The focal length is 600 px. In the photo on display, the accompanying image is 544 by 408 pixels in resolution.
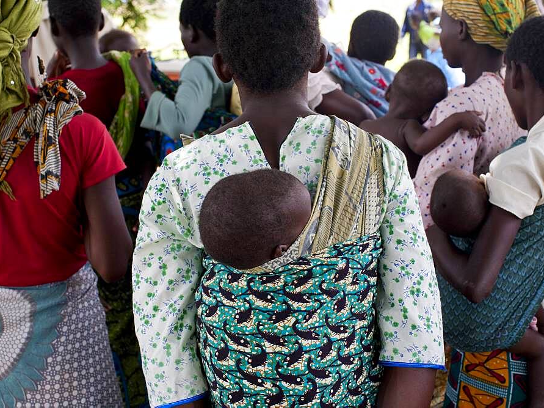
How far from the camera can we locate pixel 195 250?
4.82ft

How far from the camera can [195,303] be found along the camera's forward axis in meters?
1.48

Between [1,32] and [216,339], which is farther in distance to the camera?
[1,32]

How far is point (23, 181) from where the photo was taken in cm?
183

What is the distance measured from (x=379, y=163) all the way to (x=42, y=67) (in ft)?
4.62

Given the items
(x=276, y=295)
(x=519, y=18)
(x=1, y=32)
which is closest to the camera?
(x=276, y=295)

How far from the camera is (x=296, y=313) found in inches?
52.2

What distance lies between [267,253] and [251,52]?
491 millimetres

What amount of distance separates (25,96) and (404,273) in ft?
4.08

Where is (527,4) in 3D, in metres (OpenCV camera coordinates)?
(1.13, -0.88, 2.66)

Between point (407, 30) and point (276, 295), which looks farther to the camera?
point (407, 30)

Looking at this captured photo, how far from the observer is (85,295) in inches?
82.8

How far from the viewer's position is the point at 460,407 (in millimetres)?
2288

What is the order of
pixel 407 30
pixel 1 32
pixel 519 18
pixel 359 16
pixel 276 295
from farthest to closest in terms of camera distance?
pixel 407 30 > pixel 359 16 > pixel 519 18 > pixel 1 32 > pixel 276 295

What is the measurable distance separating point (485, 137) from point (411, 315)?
134 cm

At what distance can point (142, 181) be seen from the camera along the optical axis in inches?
120

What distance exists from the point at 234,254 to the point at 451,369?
147 cm

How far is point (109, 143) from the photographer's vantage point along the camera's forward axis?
6.54 feet

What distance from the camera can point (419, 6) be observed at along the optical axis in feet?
24.3

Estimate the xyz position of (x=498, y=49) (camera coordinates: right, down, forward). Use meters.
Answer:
(0.99, -0.68, 2.63)

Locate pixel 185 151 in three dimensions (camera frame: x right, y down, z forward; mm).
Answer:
(-204, -123, 1419)

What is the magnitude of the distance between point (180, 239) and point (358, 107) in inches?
83.5

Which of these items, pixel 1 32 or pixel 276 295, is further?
pixel 1 32
